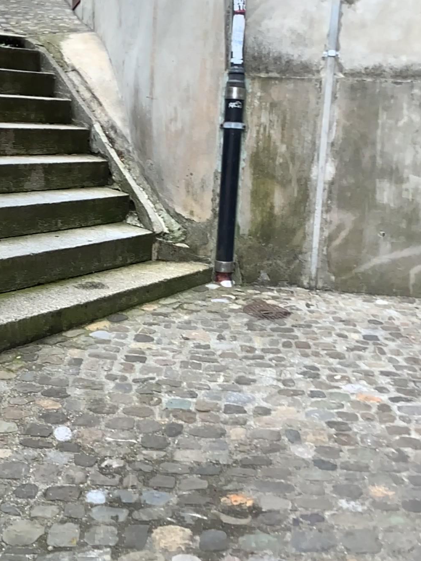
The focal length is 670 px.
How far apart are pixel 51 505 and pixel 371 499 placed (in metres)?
0.98

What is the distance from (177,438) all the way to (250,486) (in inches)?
14.1

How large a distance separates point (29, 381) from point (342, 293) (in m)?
2.07

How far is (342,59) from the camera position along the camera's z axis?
3945 millimetres

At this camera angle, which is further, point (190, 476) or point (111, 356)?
point (111, 356)

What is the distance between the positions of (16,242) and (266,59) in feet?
5.99

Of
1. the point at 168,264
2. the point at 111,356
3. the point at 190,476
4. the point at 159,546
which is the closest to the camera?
the point at 159,546

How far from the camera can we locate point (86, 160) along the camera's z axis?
4485 millimetres

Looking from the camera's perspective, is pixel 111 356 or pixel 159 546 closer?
pixel 159 546

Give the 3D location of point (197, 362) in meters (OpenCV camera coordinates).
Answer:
(-0.06, 0.37, 3.03)

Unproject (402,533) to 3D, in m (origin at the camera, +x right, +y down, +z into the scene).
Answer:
(0.56, 0.73, 1.99)

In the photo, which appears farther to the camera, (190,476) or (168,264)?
(168,264)

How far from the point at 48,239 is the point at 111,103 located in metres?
1.56

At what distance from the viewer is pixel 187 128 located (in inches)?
161

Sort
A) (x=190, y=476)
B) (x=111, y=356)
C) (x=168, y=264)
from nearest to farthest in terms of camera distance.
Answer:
(x=190, y=476), (x=111, y=356), (x=168, y=264)

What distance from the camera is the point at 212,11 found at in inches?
155

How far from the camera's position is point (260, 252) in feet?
13.5

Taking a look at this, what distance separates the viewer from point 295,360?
313 centimetres

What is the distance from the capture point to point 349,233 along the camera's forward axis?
4.08 metres

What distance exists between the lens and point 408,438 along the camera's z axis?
251 cm

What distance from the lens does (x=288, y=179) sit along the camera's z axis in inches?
159

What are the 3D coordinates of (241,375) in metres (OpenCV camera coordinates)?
(0.13, 0.41, 2.94)

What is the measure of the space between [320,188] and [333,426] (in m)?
1.85
